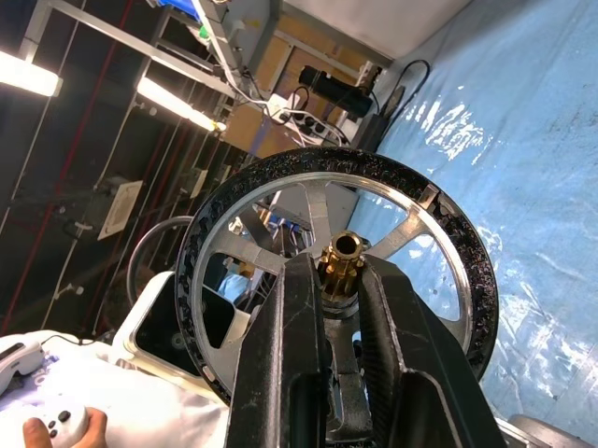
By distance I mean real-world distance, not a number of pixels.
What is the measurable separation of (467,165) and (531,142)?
0.313 feet

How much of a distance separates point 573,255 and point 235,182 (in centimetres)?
25.3

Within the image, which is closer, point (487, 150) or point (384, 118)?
point (487, 150)

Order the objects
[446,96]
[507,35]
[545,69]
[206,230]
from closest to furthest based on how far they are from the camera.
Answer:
[206,230] < [545,69] < [507,35] < [446,96]

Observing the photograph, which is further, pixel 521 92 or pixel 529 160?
pixel 521 92

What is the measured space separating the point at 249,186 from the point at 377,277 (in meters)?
0.05

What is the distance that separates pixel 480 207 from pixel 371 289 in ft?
1.15

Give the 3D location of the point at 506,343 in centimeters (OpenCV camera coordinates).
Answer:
(15.4, 8.6, 26.5)

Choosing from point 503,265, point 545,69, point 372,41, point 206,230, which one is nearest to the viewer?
point 206,230

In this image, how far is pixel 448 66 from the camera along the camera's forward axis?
690 mm

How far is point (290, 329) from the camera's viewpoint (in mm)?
67

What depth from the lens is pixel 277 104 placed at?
1129 mm

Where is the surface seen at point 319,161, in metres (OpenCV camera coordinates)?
(0.008, -0.019, 0.111)

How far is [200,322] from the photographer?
0.12 meters

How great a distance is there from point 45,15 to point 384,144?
3.259ft

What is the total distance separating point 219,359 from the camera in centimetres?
12.1

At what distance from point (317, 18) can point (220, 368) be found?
120.2cm

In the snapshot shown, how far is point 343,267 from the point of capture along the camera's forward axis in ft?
0.31

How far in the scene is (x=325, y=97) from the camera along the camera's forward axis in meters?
1.19

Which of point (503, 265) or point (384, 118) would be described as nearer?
point (503, 265)

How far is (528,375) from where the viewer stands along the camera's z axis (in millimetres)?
238

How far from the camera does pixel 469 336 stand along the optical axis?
0.357 ft

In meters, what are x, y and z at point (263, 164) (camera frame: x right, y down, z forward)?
(-0.009, -0.018, 0.112)
